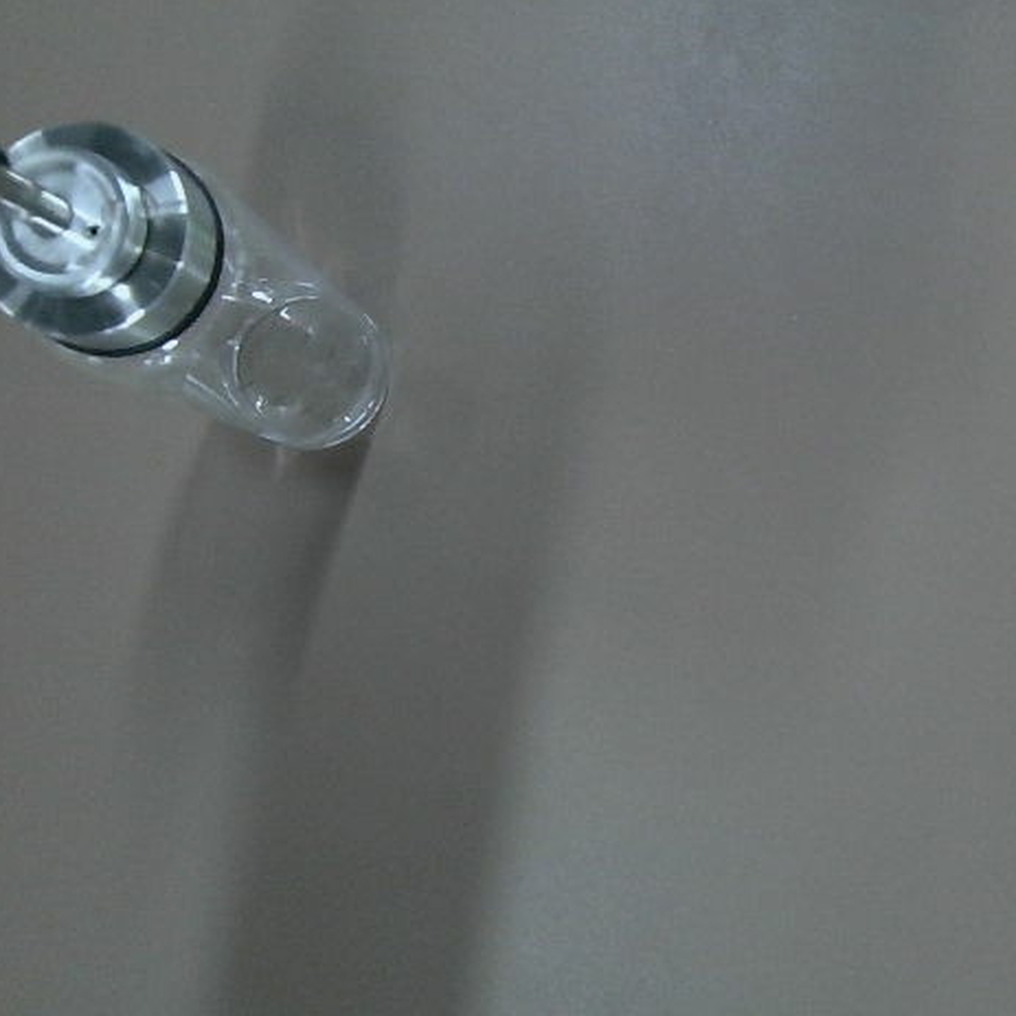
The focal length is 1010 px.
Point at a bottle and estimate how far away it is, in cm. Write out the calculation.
Position in the image: (113, 246)
Endpoints: (105, 377), (216, 185)
Size in pixels = sqrt((216 - 105)^2 + (377 - 185)^2) = 222 px
Real size: about 5.4 cm
Distance from the camera = focal length * real size / size in pixels = 1010 * 5.4 / 222 = 24.6 cm
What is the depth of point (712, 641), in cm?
39.1
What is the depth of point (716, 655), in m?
0.391
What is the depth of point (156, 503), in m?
0.388
